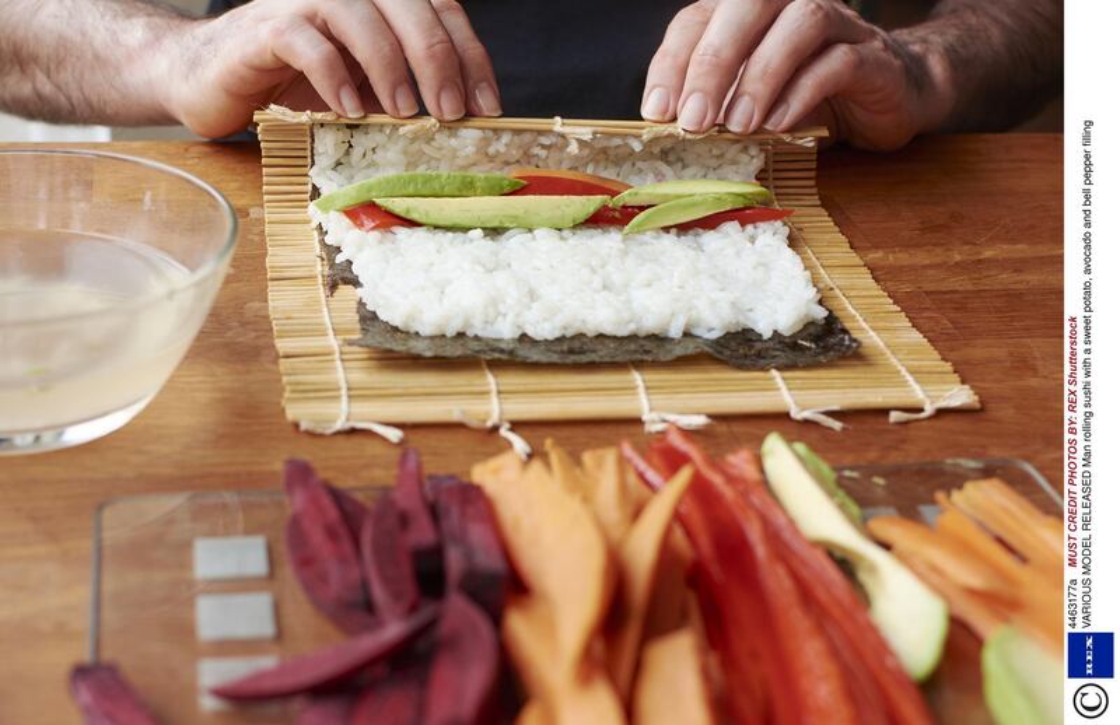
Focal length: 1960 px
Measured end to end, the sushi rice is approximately 8.3 inches.
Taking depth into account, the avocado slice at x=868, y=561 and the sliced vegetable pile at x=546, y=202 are 11.1 inches apart.
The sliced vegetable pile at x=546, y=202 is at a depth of 33.9 inches.
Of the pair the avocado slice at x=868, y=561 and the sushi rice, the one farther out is the sushi rice.
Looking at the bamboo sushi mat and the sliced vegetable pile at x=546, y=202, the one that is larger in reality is the bamboo sushi mat.
